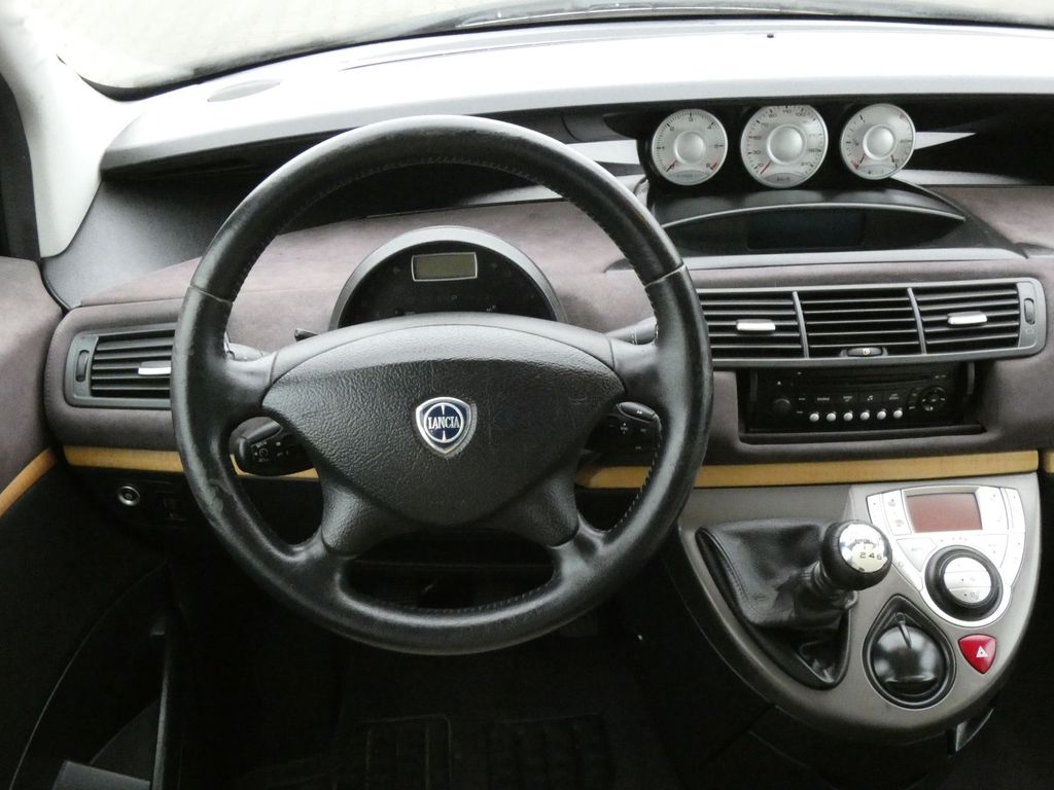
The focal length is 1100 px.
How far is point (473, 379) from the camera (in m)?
0.757
